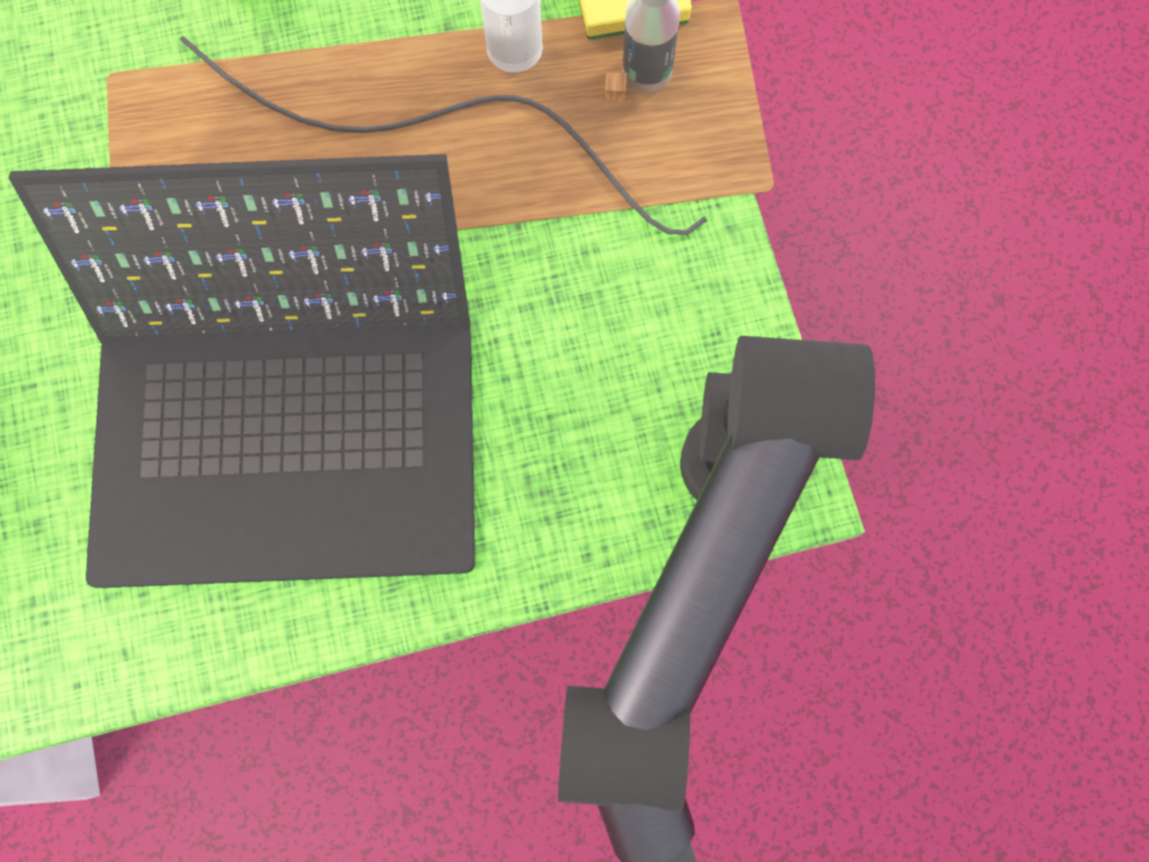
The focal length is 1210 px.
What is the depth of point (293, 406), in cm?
114.2
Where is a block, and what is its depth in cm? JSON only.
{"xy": [615, 86], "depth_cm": 121.9}
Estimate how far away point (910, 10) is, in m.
1.993
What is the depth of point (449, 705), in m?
1.702
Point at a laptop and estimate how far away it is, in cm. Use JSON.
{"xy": [270, 367], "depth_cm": 115.2}
